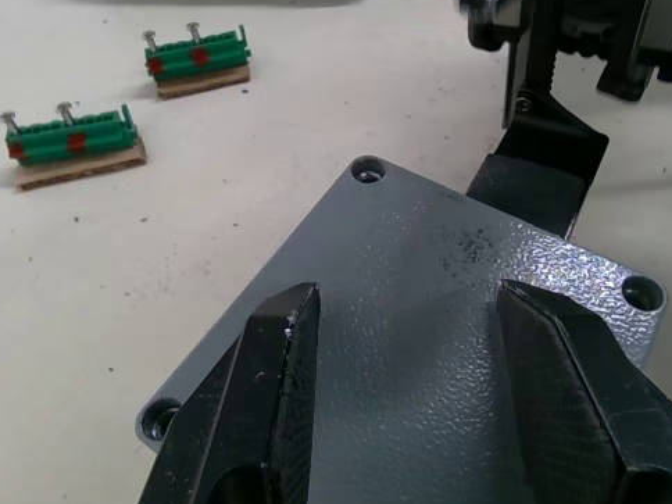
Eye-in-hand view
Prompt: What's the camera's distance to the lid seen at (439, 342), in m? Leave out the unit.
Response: 0.102

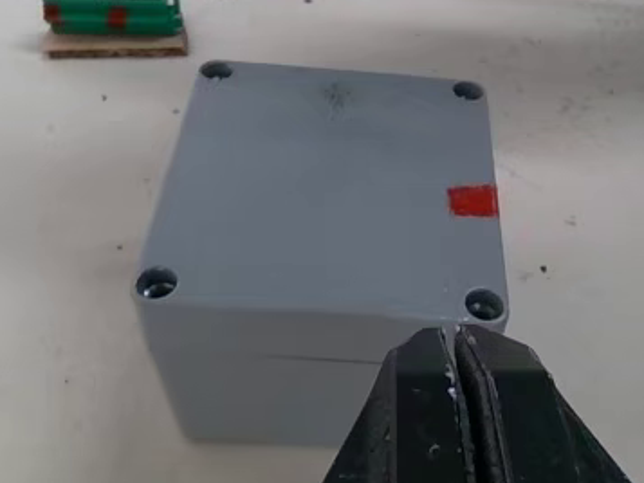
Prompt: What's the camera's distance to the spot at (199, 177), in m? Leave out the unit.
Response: 0.151

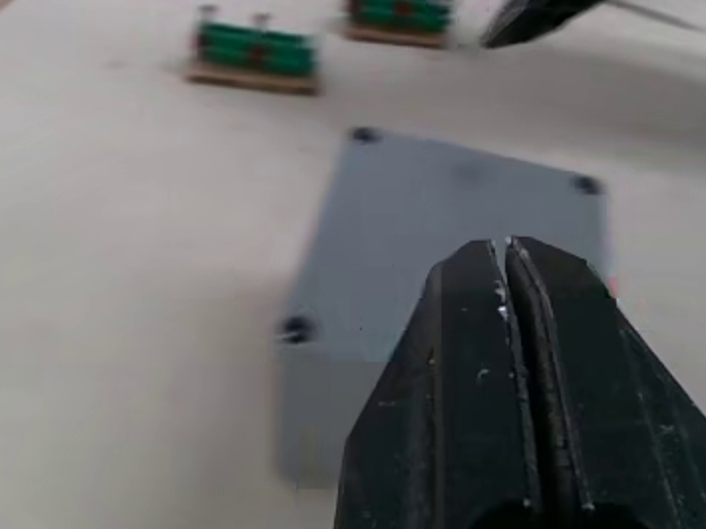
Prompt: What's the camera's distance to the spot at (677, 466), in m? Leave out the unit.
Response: 0.060

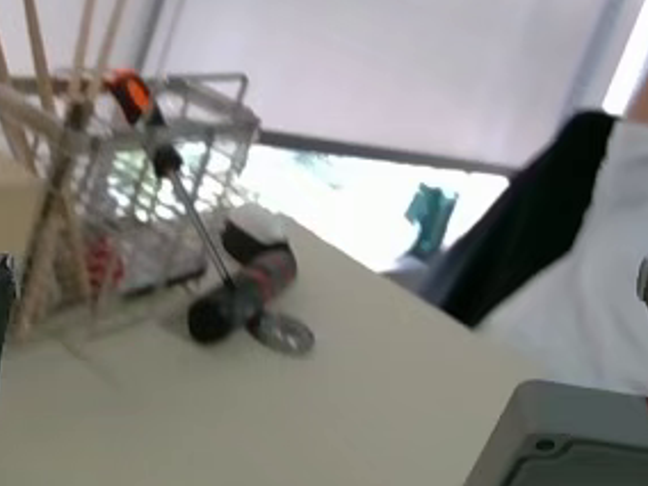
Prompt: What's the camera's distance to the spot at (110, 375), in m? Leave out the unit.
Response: 0.522

